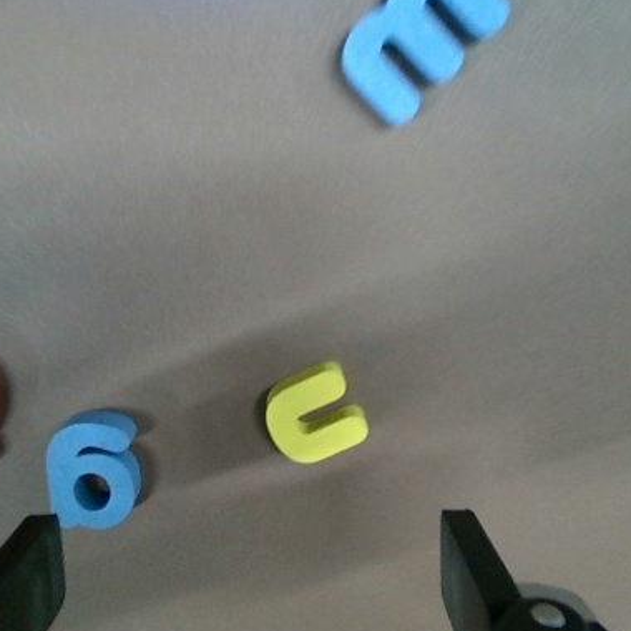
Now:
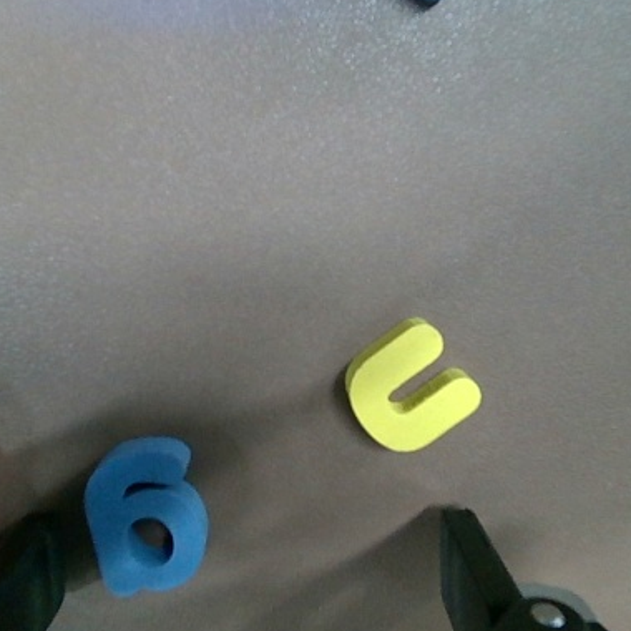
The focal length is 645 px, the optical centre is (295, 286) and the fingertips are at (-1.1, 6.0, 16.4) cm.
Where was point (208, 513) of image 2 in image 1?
[141, 477]
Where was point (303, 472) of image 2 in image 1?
[220, 459]
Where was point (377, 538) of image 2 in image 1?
[268, 522]
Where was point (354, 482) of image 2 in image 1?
[257, 477]
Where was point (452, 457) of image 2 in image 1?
[336, 475]
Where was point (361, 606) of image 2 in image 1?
[247, 568]
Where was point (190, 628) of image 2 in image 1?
[113, 558]
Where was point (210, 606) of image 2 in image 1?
[131, 545]
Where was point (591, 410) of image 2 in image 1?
[454, 458]
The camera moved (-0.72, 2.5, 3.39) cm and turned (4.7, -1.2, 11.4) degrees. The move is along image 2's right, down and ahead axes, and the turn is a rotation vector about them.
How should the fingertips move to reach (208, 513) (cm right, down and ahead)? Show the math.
In image 1: (141, 477)
Lens distortion: small
Corrected for the turn = (141, 477) rotated by (-4.7, 1.2, -11.4) degrees = (198, 561)
Shift in y = 561 - 513 = 48 px
Pixels from centre = 561 - 286 = 275 px
Depth = (focal length × move down - pixels from centre × move ahead) / shift = (645 × 2.5 - 275 × 3.39) / 48 = (1612.5 - 932.25) / 48 = 680.25 / 48 = 14.2 cm
Right of the camera = (x - centre x) × depth / focal length = (208 - 295) × 14.2 / 645 = -1.9 cm
Down from the camera = (y - centre y) × depth / focal length = (513 - 286) × 14.2 / 645 = 5.0 cm
Offset = (right, down, depth) - fingertips = (-1.9, 5.0, 14.2) - (-1.1, 6.0, 16.4) = (-0.8, -1.0, -2.2) cm
Between the fingers? maybe
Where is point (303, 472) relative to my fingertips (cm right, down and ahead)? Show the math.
In image 1: (220, 459)
Lens distortion: small
Corrected for the turn = (220, 459) rotated by (-4.7, 1.2, -11.4) degrees = (274, 527)
Shift in y = 527 - 472 = 55 px
Pixels from centre = 527 - 286 = 241 px
Depth = (focal length × move down - pixels from centre × move ahead) / shift = (645 × 2.5 - 241 × 3.39) / 55 = (1612.5 - 816.99) / 55 = 795.51 / 55 = 14.5 cm
Right of the camera = (x - centre x) × depth / focal length = (303 - 295) × 14.5 / 645 = 0.2 cm
Down from the camera = (y - centre y) × depth / focal length = (472 - 286) × 14.5 / 645 = 4.2 cm
Offset = (right, down, depth) - fingertips = (0.2, 4.2, 14.5) - (-1.1, 6.0, 16.4) = (1.3, -1.8, -1.9) cm
Between the fingers? no
